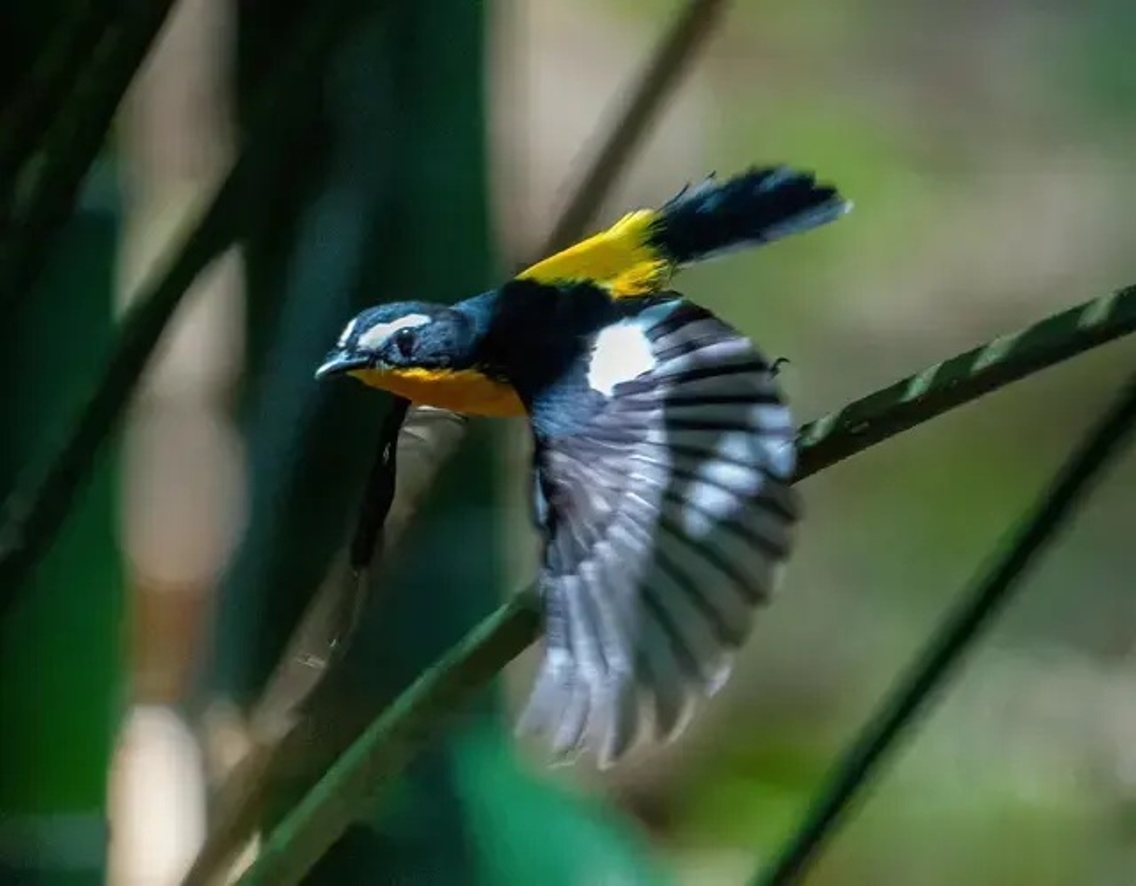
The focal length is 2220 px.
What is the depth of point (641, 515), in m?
0.439
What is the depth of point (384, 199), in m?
0.655
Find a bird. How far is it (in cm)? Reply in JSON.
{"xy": [625, 451], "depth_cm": 44.8}
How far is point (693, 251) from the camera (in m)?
0.509
